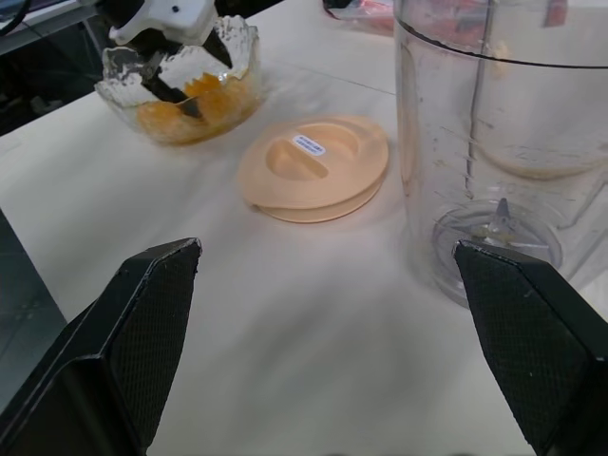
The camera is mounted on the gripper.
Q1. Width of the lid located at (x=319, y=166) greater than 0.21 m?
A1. no

